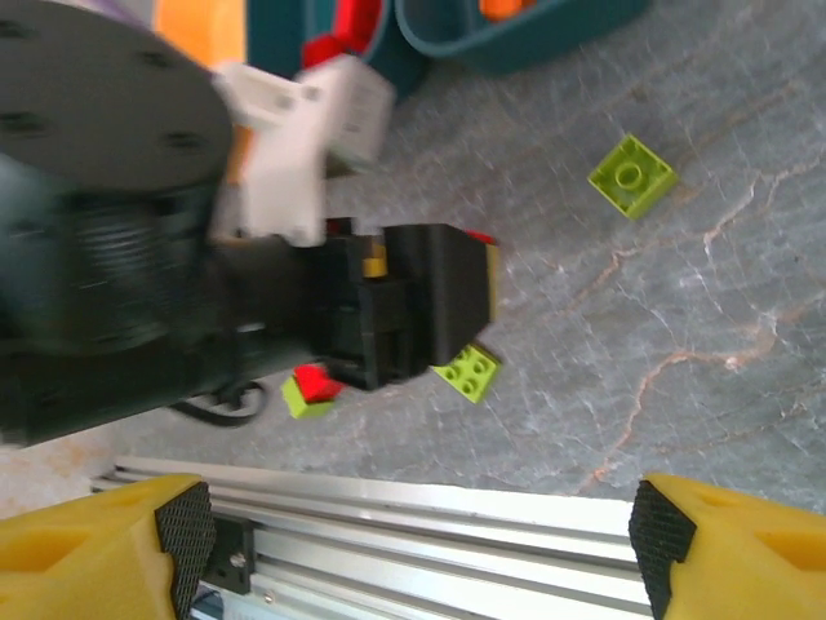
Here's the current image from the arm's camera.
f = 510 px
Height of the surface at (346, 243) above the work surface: 16.9 centimetres
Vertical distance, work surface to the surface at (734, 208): 0.0 centimetres
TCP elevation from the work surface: 22.5 centimetres
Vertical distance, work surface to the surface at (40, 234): 27.1 centimetres
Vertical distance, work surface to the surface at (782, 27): 0.0 centimetres
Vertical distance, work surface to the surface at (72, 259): 26.5 centimetres
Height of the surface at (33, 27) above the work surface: 27.2 centimetres
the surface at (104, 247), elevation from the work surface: 26.1 centimetres
